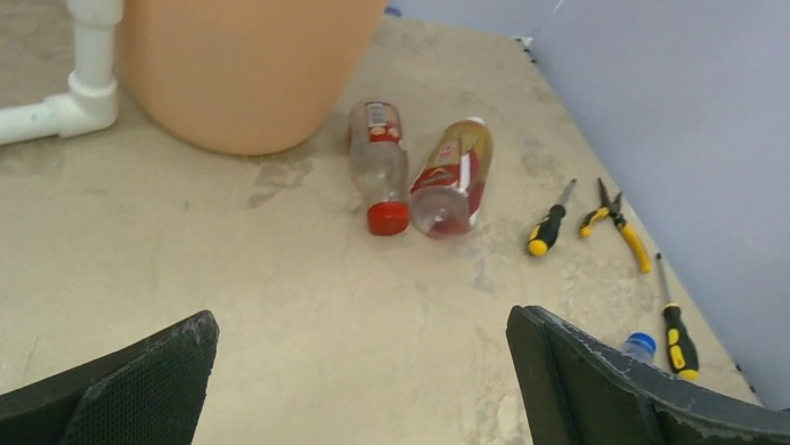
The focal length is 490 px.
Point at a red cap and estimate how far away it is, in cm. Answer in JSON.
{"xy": [388, 217], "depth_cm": 47.4}
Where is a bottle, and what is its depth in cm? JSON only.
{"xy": [448, 185], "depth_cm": 47.6}
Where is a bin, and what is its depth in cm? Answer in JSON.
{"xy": [246, 29], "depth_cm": 34.6}
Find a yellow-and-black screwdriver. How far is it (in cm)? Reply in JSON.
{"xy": [683, 356], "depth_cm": 57.1}
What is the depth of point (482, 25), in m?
0.872
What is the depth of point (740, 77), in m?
0.661
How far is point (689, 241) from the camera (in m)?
0.736
